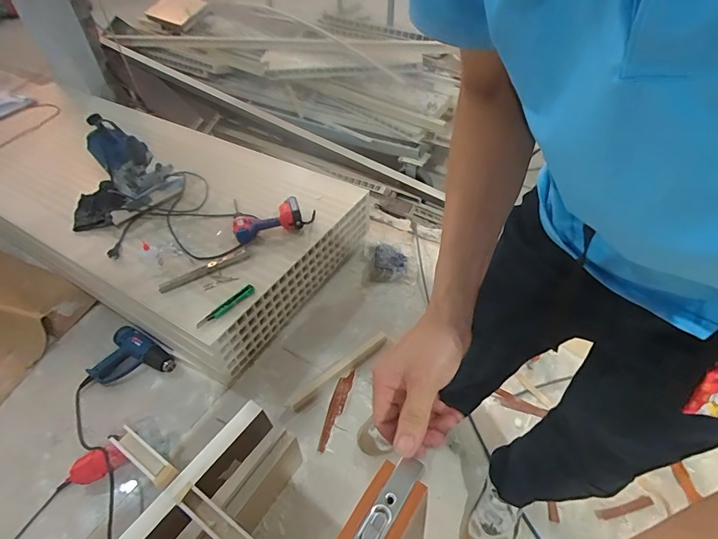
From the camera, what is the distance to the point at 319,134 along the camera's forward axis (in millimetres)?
2259

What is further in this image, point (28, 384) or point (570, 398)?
point (28, 384)

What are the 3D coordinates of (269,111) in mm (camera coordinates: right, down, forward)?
(-503, -891, 2288)

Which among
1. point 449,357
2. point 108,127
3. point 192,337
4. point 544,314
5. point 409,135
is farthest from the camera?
point 409,135

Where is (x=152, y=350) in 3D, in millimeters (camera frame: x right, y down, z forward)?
(-663, 261, 1305)

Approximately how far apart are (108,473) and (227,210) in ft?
3.15

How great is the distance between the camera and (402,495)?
1.062 feet

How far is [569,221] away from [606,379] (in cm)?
26.9

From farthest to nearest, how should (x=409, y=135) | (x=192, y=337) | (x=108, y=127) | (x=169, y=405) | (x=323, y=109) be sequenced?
(x=323, y=109), (x=409, y=135), (x=108, y=127), (x=169, y=405), (x=192, y=337)

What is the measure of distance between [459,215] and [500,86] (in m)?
0.13

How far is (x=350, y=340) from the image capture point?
1.37 meters

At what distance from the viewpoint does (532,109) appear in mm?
324

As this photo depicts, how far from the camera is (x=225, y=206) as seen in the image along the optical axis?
1.63 m

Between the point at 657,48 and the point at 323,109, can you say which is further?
the point at 323,109

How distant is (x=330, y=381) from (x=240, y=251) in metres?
0.51

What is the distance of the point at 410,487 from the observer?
326mm

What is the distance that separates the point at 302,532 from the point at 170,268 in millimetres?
842

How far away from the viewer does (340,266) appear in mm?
1584

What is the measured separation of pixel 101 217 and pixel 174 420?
2.563 feet

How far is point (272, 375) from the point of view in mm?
1289

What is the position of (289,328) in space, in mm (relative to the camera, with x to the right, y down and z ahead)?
(-245, 207, 1429)

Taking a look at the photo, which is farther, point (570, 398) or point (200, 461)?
point (200, 461)

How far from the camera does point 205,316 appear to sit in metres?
1.15
